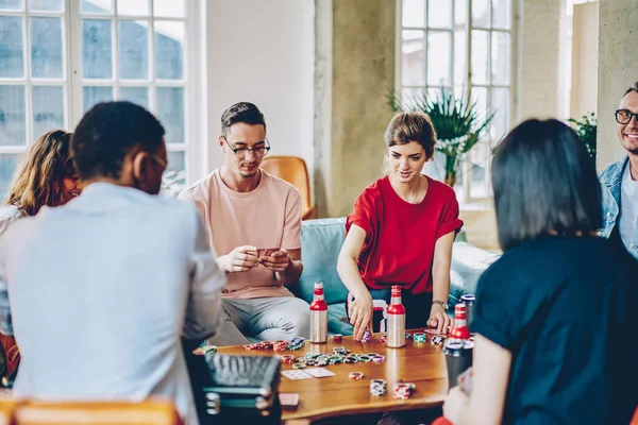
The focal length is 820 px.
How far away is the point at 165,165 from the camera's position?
6.23 ft

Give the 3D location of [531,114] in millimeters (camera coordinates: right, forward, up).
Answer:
(1929, 7453, 894)

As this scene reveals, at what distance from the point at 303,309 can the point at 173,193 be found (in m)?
2.99

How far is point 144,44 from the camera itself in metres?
6.35

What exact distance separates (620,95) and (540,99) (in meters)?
3.29

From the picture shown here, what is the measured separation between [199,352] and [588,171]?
1.60 m

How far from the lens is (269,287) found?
12.5 feet

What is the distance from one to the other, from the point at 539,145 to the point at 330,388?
106 centimetres

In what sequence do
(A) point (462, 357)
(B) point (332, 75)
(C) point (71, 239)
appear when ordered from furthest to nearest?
(B) point (332, 75), (A) point (462, 357), (C) point (71, 239)

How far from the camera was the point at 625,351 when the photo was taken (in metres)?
1.82

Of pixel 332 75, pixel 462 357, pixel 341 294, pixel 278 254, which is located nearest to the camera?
pixel 462 357

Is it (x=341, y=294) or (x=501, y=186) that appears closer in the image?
(x=501, y=186)

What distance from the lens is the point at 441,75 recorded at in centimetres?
713

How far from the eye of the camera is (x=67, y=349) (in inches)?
67.2

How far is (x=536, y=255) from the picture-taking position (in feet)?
5.75

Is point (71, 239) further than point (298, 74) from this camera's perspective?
No

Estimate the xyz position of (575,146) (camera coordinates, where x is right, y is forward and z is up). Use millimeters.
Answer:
(575, 1834, 149)

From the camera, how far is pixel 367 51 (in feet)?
20.3

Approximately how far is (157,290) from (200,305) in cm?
16

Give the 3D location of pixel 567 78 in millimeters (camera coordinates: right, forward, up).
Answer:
(2880, 9508, 1561)

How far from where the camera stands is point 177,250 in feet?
5.64

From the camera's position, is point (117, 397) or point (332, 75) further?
point (332, 75)

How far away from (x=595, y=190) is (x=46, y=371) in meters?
1.27
